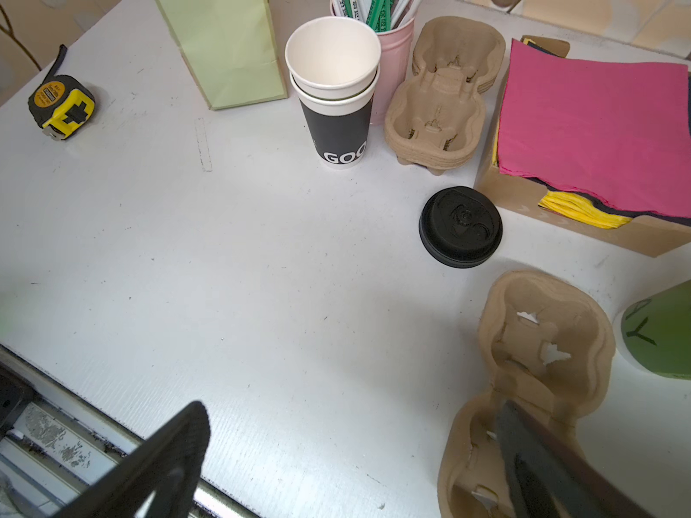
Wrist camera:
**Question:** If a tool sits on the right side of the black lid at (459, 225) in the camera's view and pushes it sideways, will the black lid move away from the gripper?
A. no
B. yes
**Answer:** A

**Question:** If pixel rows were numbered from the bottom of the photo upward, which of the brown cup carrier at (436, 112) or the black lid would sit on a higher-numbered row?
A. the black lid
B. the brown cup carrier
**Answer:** B

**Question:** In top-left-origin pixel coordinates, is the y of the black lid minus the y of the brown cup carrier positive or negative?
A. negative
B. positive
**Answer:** B

